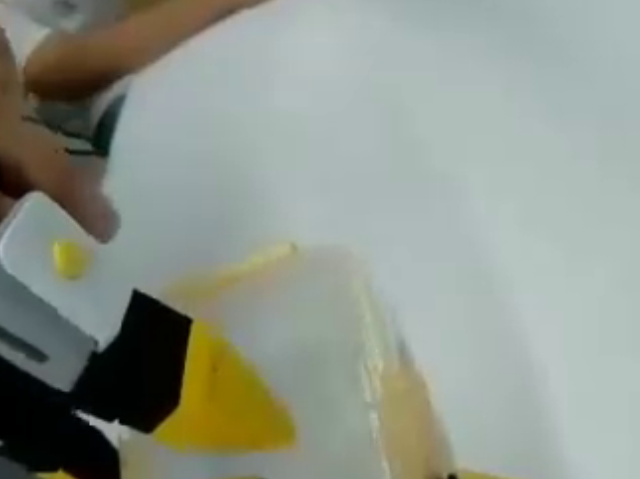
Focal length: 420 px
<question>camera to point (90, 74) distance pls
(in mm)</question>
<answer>About 518 millimetres</answer>
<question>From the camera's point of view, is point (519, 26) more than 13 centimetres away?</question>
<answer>Yes</answer>
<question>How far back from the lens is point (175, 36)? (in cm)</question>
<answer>About 50.4 centimetres</answer>
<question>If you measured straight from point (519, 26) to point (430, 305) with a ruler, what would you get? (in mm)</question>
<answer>About 265 millimetres</answer>
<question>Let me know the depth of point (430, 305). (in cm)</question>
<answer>About 20.7 centimetres</answer>
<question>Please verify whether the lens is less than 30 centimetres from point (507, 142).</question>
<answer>Yes</answer>
